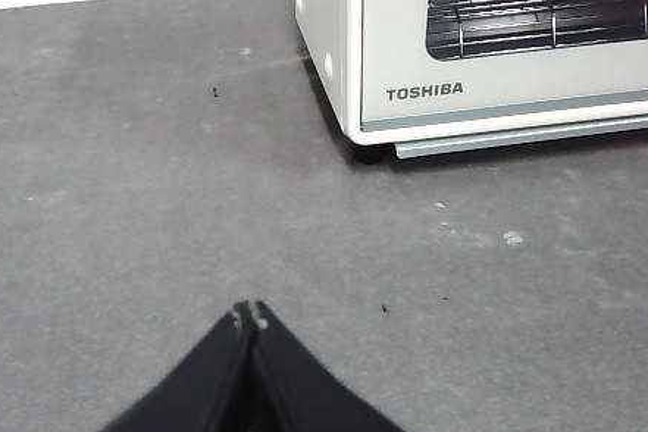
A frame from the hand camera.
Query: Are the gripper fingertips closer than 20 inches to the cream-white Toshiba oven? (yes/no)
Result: Yes
